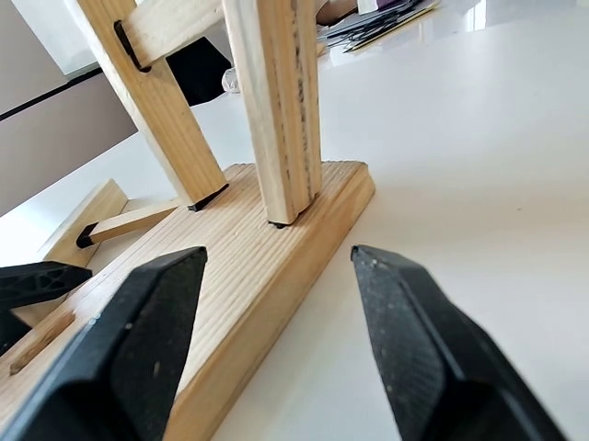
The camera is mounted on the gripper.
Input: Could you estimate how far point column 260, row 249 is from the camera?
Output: roughly 14.2 cm
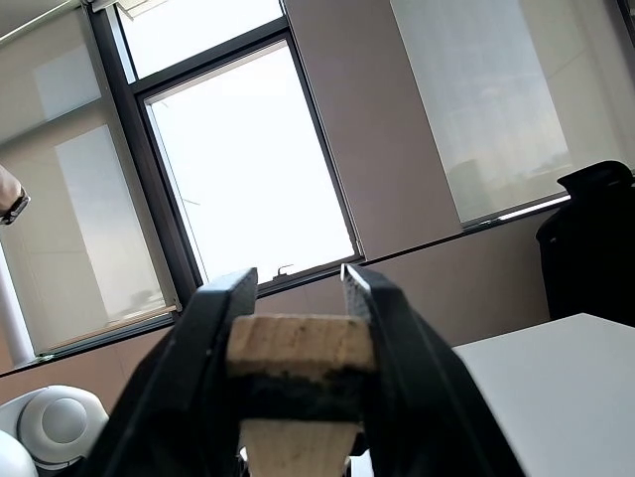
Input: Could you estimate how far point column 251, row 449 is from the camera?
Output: roughly 7.9 cm
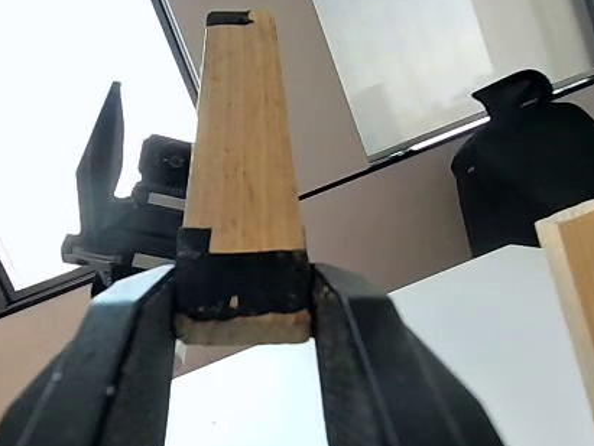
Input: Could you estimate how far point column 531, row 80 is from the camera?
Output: roughly 140.2 cm
